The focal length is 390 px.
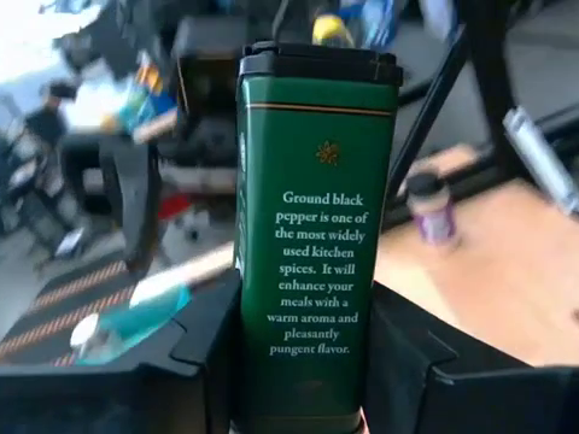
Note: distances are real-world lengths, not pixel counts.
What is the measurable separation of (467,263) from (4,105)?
5285 millimetres

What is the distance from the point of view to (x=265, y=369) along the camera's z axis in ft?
0.270

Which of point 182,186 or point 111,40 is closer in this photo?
point 182,186

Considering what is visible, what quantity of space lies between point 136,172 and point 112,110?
2.178 metres

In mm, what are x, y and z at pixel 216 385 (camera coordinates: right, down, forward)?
(-12, 27, 62)

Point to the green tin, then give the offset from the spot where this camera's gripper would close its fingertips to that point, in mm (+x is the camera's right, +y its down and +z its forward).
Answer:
(315, 229), offset (4, -18, -31)

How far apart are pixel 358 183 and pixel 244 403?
0.053 metres

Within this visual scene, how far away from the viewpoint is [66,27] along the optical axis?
4377 mm

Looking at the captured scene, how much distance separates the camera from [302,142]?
0.075 m

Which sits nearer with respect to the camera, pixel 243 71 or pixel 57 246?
pixel 243 71

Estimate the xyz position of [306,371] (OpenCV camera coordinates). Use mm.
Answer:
(4, 33, 83)

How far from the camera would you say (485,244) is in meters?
0.530

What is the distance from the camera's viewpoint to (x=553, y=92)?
8.399ft

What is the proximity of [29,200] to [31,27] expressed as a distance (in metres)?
2.052

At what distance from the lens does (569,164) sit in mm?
613

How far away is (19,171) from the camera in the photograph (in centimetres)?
377.1

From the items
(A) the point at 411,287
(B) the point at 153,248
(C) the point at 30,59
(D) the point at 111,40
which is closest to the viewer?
(B) the point at 153,248

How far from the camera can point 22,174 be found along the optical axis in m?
3.777
